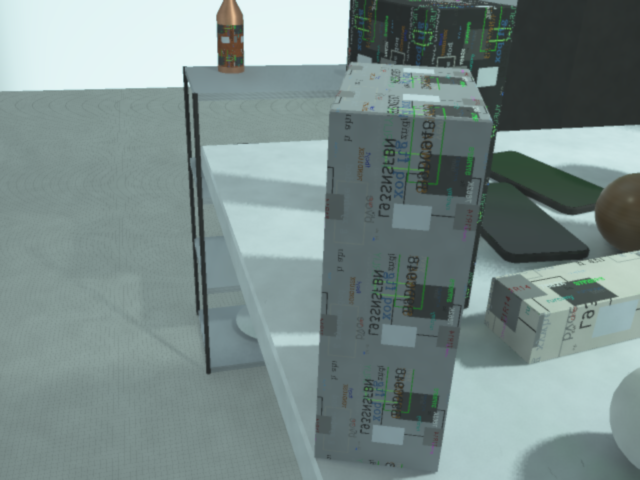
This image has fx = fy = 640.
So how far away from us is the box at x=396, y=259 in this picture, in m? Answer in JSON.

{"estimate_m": 0.263}

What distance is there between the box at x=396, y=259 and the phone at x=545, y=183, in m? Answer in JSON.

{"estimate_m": 0.445}

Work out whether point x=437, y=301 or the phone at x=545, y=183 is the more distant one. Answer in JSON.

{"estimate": "phone at x=545, y=183"}

